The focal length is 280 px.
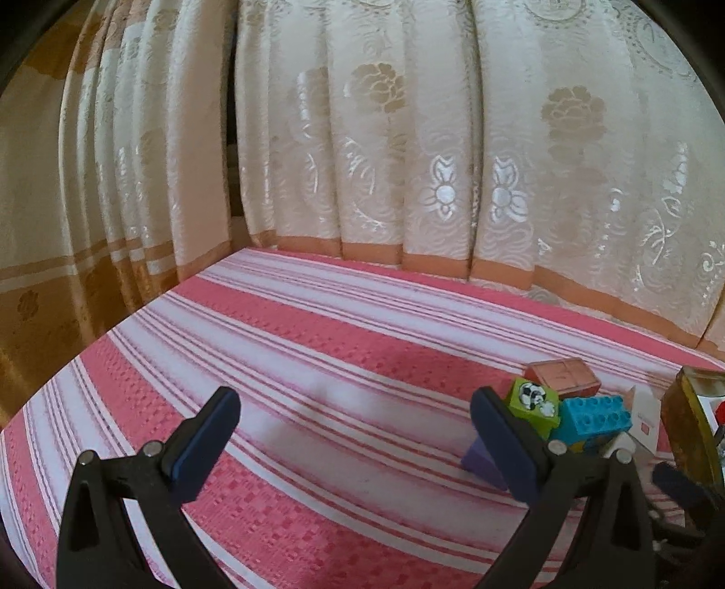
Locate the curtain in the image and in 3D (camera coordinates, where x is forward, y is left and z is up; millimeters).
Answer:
(408, 159), at (300, -66, 185)

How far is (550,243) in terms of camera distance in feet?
0.986

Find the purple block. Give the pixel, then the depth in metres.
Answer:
(480, 462), 0.133 metres

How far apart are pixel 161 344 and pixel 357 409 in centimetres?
22.0

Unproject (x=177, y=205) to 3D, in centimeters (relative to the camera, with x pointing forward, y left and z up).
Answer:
(32.5, 26.0, 15.3)

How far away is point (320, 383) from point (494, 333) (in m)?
0.186

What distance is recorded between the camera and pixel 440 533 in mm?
110

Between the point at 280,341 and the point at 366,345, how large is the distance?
0.269 ft

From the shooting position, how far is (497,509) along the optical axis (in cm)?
11.7

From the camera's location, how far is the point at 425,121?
0.260m

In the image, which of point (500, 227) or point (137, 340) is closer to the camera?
point (137, 340)

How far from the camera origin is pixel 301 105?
30.5 cm

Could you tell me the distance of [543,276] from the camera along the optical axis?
32.8 cm

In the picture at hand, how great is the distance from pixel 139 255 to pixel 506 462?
0.829 metres

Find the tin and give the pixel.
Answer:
(689, 422)

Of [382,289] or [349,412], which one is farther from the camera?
[382,289]

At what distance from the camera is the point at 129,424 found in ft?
0.512

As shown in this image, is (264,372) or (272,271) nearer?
(264,372)

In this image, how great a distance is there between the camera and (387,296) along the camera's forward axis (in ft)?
1.086

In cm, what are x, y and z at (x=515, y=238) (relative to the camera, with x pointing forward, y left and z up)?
(29.6, -20.0, 8.9)
